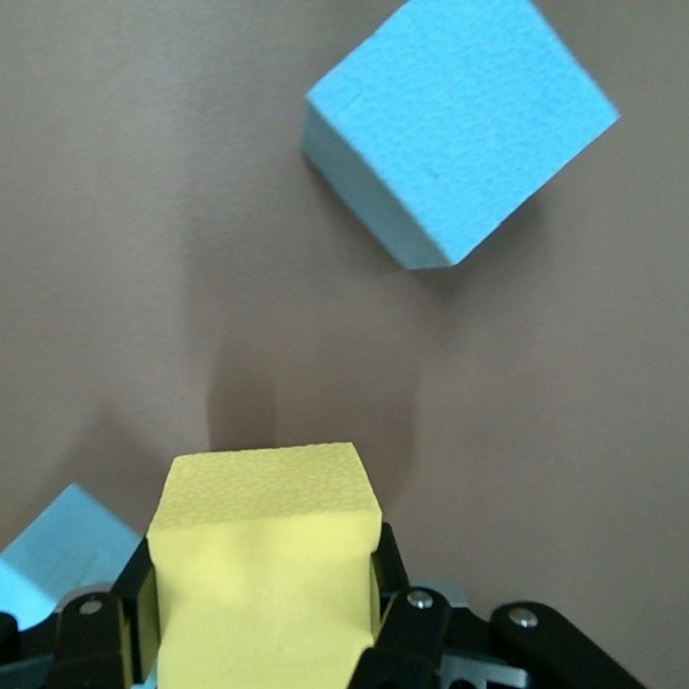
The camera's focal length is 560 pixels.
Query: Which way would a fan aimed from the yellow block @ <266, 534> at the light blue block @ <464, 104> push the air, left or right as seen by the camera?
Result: right
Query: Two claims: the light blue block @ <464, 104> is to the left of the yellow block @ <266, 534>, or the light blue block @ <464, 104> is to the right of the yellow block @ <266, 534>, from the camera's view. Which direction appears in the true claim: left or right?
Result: right
